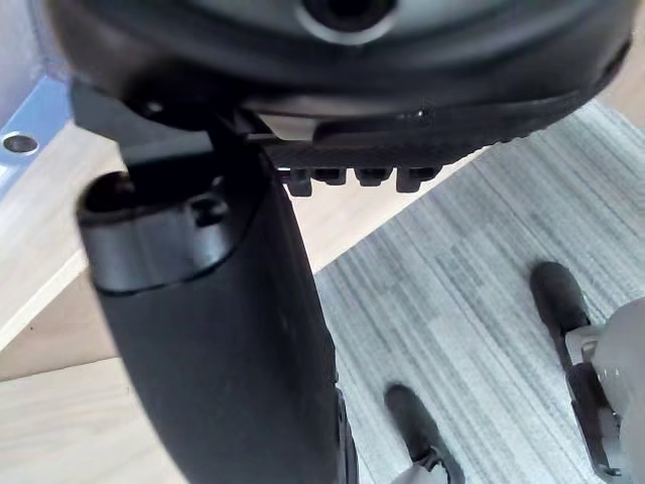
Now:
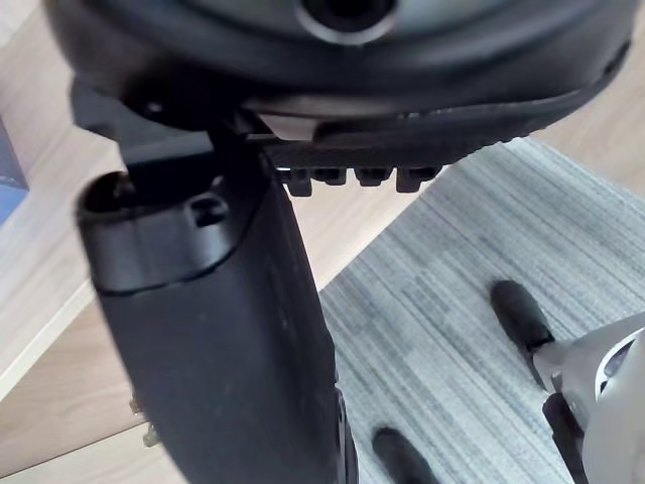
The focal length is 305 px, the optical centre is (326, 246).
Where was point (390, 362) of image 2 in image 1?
[413, 325]
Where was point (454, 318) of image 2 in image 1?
[486, 292]
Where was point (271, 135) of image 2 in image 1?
on the gripper
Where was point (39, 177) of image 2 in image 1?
hidden
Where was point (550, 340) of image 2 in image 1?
[586, 325]
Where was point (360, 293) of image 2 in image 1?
[392, 255]
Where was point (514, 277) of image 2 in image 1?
[560, 260]
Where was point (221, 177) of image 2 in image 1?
on the gripper
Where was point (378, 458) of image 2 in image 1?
[388, 410]
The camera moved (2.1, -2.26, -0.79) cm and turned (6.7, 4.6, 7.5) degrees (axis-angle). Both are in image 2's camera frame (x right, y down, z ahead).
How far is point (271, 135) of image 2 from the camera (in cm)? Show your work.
Same point in image 1: it moves with the camera, so can't triangulate
Depth ≈ 5.6 cm
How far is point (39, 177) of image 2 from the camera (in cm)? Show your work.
Same point in image 1: hidden, so can't triangulate
Depth ≈ 25.3 cm
